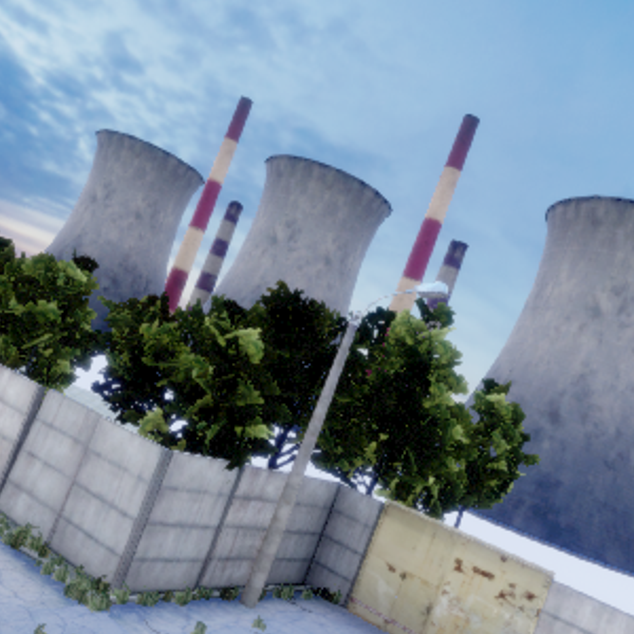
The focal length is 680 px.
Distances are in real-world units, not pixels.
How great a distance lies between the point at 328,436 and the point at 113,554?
829cm

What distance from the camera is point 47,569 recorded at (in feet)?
51.5

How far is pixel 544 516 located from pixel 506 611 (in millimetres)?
61928

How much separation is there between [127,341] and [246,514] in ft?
22.1

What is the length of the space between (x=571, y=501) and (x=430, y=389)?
191ft

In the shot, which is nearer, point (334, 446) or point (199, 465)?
point (199, 465)

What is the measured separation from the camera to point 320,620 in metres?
19.5

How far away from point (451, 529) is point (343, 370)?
604 cm

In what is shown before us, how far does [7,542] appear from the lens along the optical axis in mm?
16663

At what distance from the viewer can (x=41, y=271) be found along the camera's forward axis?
2310 cm

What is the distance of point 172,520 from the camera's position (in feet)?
55.4

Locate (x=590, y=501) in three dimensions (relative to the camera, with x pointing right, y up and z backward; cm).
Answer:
(3203, -2195, -7659)

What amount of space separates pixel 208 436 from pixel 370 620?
8.54 m

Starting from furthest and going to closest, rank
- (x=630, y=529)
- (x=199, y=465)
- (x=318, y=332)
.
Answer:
(x=630, y=529) → (x=318, y=332) → (x=199, y=465)

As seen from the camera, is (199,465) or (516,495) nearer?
(199,465)

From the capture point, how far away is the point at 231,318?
64.1 feet

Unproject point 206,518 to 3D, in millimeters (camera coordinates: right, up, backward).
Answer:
(-2992, -5557, -17893)

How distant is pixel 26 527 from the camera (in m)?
16.6

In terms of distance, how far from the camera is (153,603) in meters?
16.0

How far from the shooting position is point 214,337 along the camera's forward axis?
20874 millimetres

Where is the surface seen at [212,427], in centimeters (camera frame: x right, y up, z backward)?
(-289, -318, -1858)

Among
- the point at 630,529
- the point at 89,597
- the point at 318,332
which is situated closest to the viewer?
the point at 89,597
